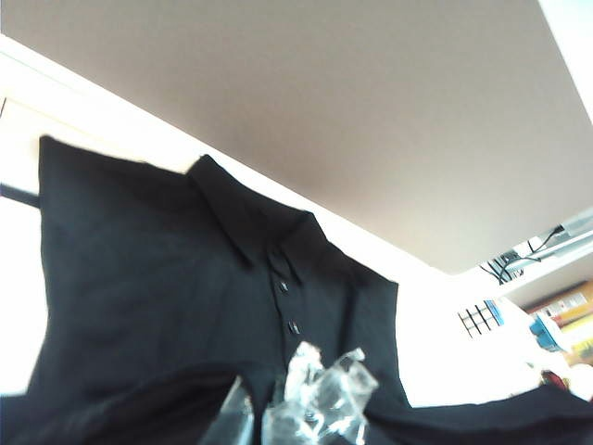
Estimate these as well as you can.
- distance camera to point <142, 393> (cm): 26.6
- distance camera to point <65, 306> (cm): 26.2
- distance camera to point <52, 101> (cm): 35.0
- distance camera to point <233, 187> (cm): 44.8
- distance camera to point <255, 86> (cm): 42.2
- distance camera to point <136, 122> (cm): 41.1
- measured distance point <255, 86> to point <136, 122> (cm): 12.1
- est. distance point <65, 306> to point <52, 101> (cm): 18.6
